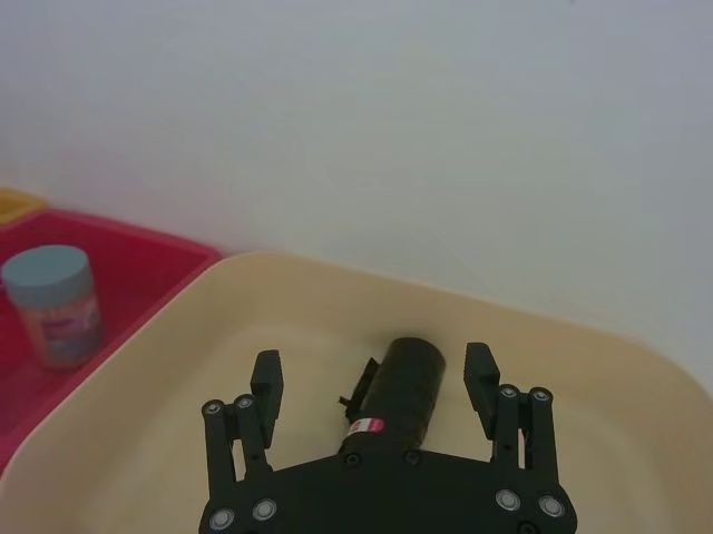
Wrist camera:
The spot at column 149, row 197 lies at roughly 370 mm from the camera.
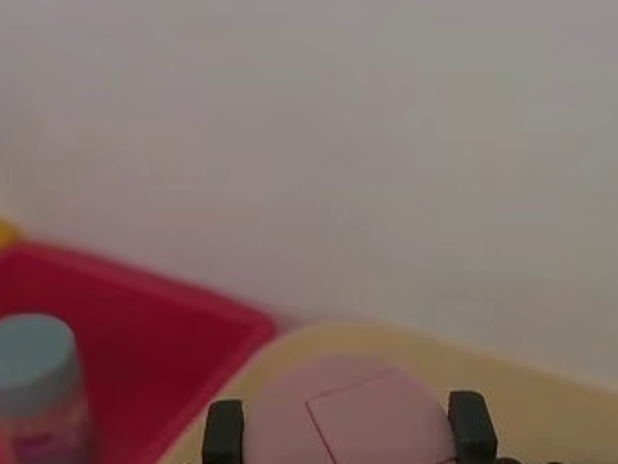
The spot at column 416, row 327 lies at roughly 338 mm from the camera.
